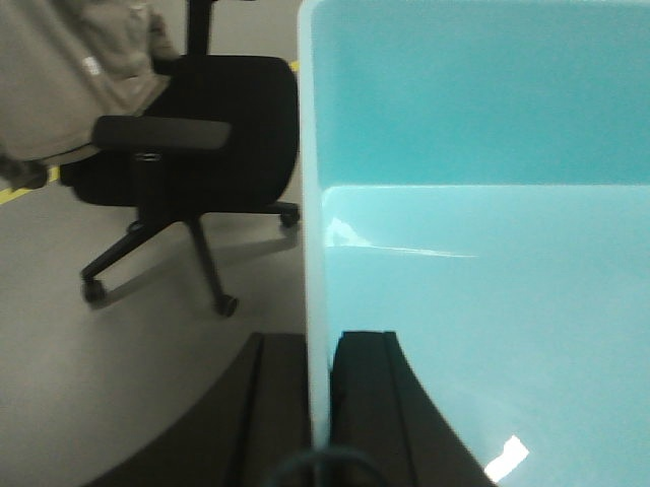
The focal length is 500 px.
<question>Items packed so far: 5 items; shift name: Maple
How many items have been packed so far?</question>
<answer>So far, 5 items have been packed.</answer>
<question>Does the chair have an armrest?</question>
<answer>Yes, it does.</answer>
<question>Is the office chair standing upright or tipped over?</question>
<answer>Standing upright.</answer>
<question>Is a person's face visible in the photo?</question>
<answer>No, none is visible.</answer>
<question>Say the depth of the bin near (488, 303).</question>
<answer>215 millimeters</answer>
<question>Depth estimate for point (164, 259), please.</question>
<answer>1461 millimeters</answer>
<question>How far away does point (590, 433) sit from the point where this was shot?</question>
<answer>189 millimeters</answer>
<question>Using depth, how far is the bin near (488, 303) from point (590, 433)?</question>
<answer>59 millimeters</answer>
